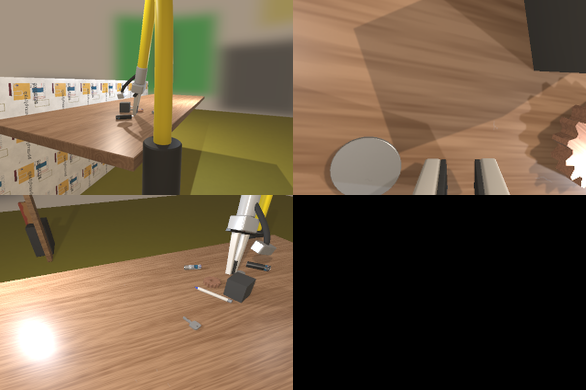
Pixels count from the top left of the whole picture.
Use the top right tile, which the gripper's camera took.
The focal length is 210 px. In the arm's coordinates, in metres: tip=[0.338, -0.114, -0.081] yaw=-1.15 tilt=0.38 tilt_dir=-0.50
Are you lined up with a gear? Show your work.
Gear: pixel (584, 140)
Going straight down, the gripper lands at: (456, 167)
Offset right in the picture ≈ 0.064 m
Offset up in the picture ≈ 0.009 m
Picture right, in the arm's axes = (cos(yaw), sin(yaw)) = (cos(-1.15), sin(-1.15)) = (0.408, -0.913)
Picture up, in the arm's axes = (-sin(yaw), cos(yaw)) = (0.913, 0.408)
Move = offset right × picture right + offset up × picture up = 0.064 × (0.408, -0.913) + 0.009 × (0.913, 0.408) = (0.034, -0.055) m
New position = tip + move = (0.338, -0.114) + (0.034, -0.055) = (0.372, -0.169) m
Distance to move = √(0.034² + (-0.055)²) = 0.065 m
Lined up (within 0.02 m)? 0.065 ≥ 0.02, so no
